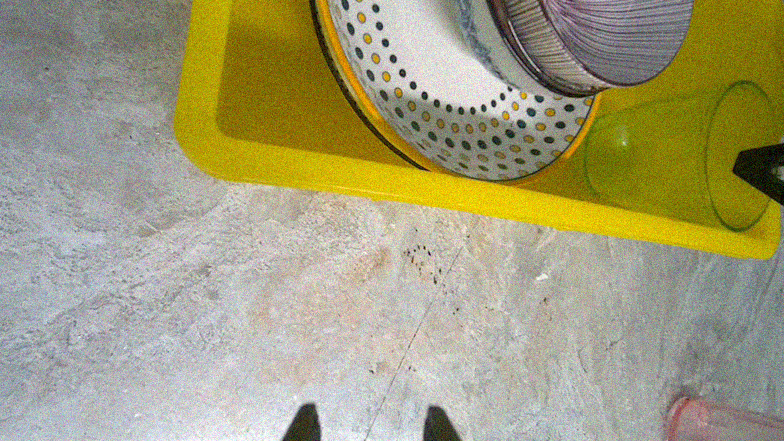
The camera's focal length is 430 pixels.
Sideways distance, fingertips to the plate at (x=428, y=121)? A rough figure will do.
4 cm to the right
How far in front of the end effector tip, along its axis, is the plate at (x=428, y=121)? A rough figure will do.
about 17 cm
